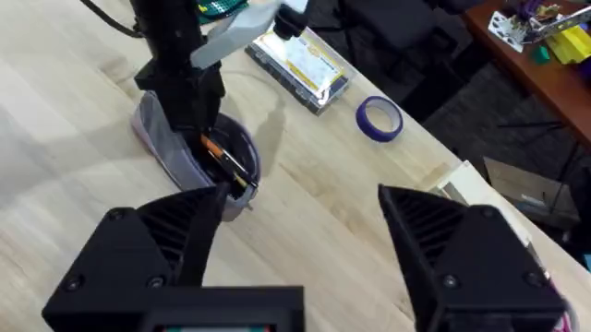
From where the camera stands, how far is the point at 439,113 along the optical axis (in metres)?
2.172

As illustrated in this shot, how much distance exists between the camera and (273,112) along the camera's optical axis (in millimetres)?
622

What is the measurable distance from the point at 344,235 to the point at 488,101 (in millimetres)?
2321

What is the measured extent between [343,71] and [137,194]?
0.439m

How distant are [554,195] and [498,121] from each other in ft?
2.042

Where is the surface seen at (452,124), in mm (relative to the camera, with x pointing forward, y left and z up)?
(2173, -987, 240)

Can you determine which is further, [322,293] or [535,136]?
[535,136]

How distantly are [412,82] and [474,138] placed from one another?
0.544m

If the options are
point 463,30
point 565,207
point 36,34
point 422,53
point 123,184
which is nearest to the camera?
point 123,184

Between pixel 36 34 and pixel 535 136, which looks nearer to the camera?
pixel 36 34

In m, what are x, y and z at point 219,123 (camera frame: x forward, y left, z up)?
(0.482, 0.115, 0.055)

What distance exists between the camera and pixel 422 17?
68.28 inches

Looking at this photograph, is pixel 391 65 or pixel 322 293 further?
pixel 391 65

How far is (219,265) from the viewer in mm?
475

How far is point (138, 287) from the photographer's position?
0.108 m

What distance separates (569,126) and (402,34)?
0.808 meters

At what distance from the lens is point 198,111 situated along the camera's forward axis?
37.6 centimetres

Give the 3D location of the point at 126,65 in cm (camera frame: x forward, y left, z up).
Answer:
(56.3, 28.8, 16.0)

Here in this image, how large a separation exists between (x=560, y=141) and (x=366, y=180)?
261.1 cm

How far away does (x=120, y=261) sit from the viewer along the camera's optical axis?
11.9 centimetres

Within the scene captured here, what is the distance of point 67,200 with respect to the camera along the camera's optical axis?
448 mm

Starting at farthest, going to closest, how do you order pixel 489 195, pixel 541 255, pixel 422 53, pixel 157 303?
pixel 422 53, pixel 541 255, pixel 489 195, pixel 157 303

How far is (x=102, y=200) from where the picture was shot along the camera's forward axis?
0.462 m
